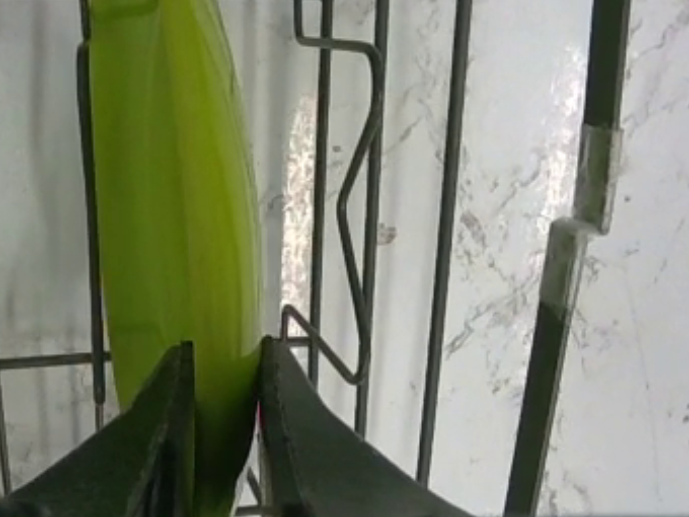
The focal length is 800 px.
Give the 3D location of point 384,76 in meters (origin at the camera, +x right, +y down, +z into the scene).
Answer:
(0.012, -0.059, 0.263)

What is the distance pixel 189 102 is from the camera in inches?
4.97

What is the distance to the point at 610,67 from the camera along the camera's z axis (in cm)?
29.6

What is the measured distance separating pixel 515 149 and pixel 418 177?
0.124 feet

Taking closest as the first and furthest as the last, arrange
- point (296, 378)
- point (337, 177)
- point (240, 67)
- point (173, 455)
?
point (173, 455) < point (296, 378) < point (240, 67) < point (337, 177)

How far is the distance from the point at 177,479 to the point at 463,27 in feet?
0.656

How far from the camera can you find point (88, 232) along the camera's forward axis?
0.816 feet

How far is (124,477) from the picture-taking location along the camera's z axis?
0.270 feet

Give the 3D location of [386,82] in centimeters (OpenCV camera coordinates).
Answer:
(1.3, -5.9, 27.1)

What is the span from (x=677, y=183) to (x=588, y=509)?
0.467 feet

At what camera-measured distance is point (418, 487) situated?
81mm

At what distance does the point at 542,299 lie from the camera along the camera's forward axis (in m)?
0.315

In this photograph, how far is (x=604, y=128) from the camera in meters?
0.302

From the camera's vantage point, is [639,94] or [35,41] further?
[639,94]

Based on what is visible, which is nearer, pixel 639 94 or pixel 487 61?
pixel 487 61

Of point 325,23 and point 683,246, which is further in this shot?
point 683,246

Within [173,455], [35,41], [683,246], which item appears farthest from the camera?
[683,246]

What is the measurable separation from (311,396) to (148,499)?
39 millimetres

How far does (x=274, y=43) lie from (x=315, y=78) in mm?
18

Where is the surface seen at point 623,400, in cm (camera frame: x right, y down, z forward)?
(11.3, 5.8, 34.4)

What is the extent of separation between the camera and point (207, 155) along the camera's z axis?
0.127 metres

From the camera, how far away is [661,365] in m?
0.345

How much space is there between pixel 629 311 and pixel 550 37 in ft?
0.377
